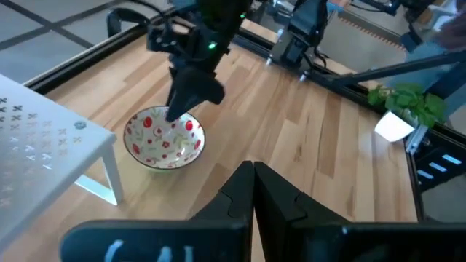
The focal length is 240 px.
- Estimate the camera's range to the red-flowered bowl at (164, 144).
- 40.3 centimetres
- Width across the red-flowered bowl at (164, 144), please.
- 12.0 centimetres
